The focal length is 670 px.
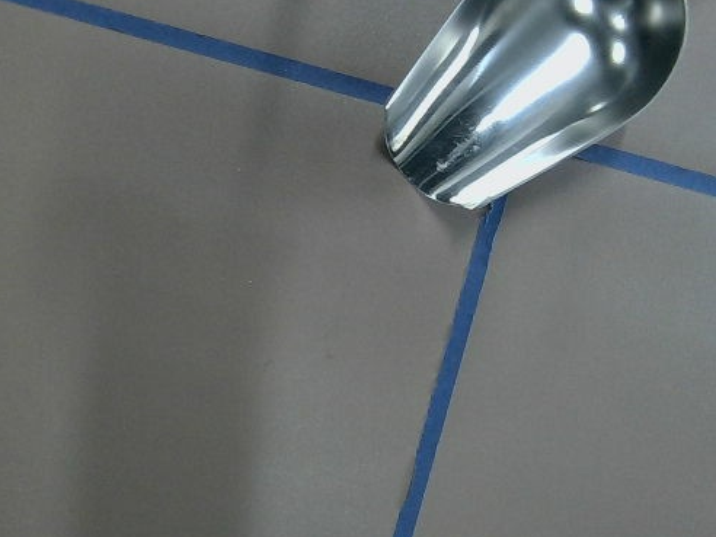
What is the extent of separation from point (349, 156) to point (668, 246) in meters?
0.17

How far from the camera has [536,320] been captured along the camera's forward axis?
1.180ft

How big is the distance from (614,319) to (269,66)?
225mm

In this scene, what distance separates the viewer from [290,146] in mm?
348

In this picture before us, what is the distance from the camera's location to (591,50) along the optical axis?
1.060 feet

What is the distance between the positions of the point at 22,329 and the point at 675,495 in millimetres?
360

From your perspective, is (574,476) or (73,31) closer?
(73,31)

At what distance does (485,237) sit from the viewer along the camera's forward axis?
355 mm

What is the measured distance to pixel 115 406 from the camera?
0.36 m

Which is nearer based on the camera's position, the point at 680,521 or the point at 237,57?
the point at 237,57

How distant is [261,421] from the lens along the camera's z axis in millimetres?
359

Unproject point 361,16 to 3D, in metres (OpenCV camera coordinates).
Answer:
(0.002, -0.130, 0.344)

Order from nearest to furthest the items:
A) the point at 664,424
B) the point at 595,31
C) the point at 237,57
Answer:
the point at 595,31 < the point at 237,57 < the point at 664,424

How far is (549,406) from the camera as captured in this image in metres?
0.36

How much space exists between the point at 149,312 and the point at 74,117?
0.354 feet

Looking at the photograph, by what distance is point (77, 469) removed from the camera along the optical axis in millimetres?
358

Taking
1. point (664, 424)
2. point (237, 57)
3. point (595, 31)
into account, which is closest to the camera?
point (595, 31)

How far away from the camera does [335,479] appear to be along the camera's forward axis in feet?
1.19

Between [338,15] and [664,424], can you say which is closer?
[338,15]

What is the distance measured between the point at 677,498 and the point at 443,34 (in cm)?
27.6

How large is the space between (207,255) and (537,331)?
0.18 m

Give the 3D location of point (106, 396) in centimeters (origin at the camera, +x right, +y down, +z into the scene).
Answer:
(-13.3, 6.8, 35.5)

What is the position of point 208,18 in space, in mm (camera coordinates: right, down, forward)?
(-77, -129, 342)
